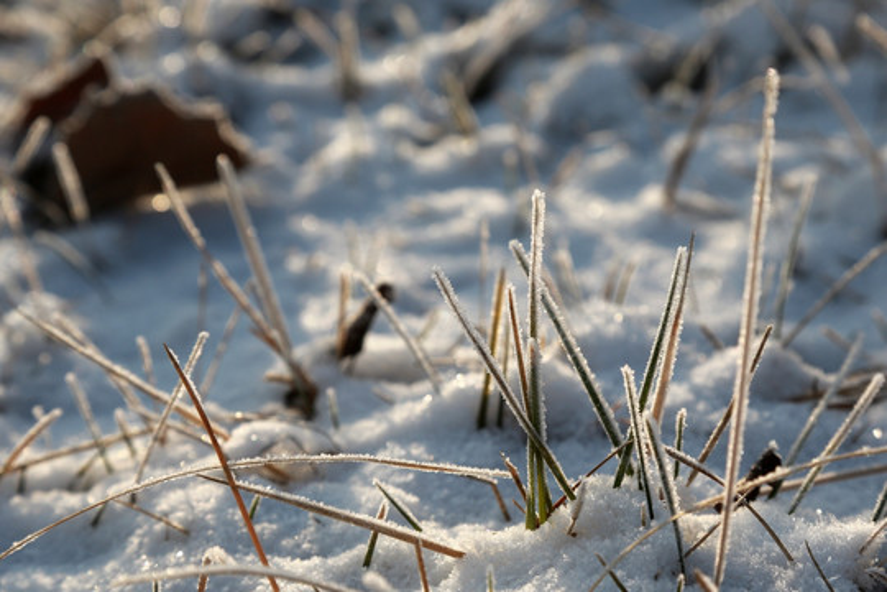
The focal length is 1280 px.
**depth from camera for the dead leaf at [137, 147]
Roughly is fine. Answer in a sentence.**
Its depth is about 19 inches.

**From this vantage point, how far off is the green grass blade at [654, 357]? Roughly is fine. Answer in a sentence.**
It's roughly 11 inches from the lens.

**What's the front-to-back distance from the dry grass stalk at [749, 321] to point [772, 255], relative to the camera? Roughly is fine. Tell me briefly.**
Looks like 8 inches.

